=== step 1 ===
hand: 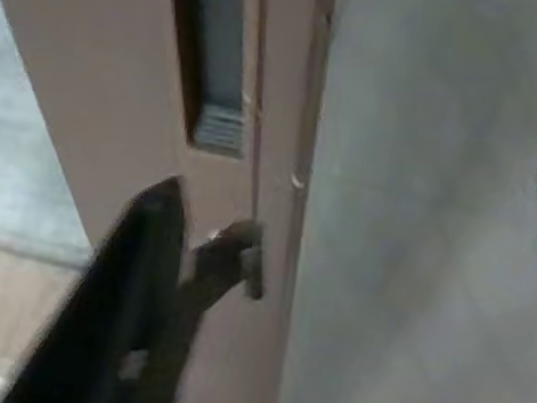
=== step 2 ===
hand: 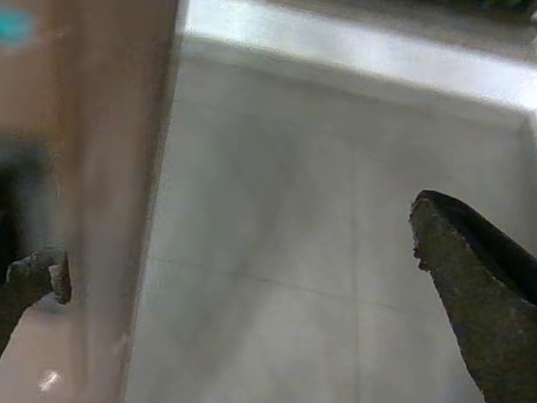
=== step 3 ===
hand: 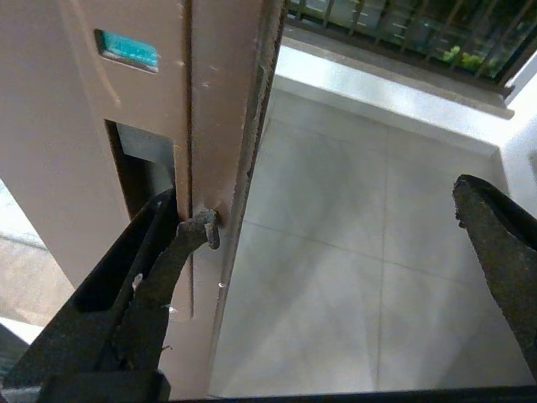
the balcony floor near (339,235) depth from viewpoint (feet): 4.2
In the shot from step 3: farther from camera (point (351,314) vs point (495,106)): point (495,106)
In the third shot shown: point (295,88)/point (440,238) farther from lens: point (295,88)
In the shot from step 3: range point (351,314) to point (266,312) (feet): 0.9
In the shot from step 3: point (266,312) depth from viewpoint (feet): 3.6
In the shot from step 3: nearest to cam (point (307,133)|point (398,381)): point (398,381)
